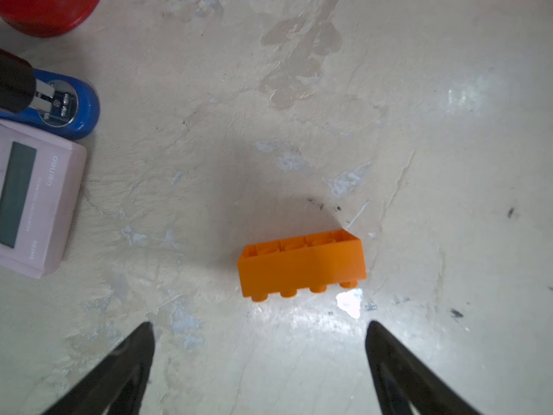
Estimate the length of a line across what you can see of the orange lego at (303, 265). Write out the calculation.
True span ≈ 6.3 cm
Endpoints: (239, 275), (363, 256)
Span in the image = √((363 - 239)² + (275 - 256)²) = 125 px
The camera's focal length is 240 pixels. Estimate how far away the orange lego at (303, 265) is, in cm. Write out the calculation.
Depth = focal length × true span / span in the image = 240 × 6.3 / 125 = 12.1 cm
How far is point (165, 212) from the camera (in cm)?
15.5
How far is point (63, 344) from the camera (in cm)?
16.3
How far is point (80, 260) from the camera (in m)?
0.161
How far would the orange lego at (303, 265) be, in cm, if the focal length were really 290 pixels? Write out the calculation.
Depth = focal length × true span / span in the image = 290 × 6.3 / 125 = 14.6 cm
